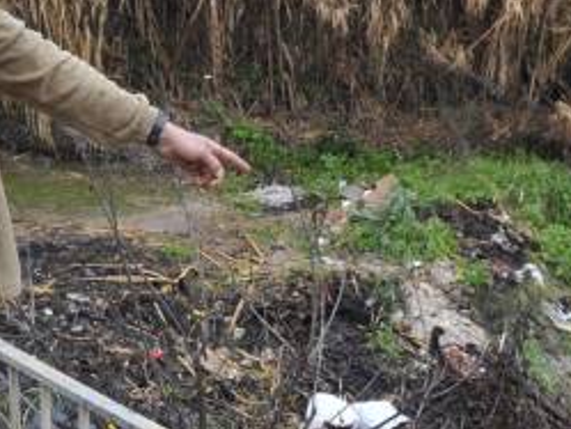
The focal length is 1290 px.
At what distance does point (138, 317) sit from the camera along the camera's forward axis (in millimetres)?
5546

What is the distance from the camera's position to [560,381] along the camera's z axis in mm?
5996

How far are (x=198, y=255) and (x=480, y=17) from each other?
3284 mm

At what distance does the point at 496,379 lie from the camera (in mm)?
5151

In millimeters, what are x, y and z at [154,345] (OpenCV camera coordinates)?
(-525, 528, 5218)

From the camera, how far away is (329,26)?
338 inches

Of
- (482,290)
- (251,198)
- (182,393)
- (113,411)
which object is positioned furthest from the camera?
(251,198)

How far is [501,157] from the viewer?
8433 millimetres

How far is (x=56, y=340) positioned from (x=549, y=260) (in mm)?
3140

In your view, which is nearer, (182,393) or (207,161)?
(207,161)

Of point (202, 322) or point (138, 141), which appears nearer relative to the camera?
point (138, 141)

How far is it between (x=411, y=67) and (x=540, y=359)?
10.8 ft

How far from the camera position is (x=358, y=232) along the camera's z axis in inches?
266

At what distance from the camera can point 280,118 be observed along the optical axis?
344 inches

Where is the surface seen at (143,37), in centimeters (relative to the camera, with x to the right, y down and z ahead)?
(-94, -117, 874)

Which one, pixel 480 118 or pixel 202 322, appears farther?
pixel 480 118

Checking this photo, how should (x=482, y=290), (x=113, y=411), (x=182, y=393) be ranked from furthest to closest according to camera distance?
(x=482, y=290), (x=182, y=393), (x=113, y=411)

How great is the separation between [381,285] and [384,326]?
1.12ft

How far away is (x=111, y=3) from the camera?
28.3 feet

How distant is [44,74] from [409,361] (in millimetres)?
3021

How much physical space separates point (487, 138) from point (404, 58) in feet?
2.58

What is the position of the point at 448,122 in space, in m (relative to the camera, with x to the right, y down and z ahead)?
(1.09, -0.61, 8.66)

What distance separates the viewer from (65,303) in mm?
5545
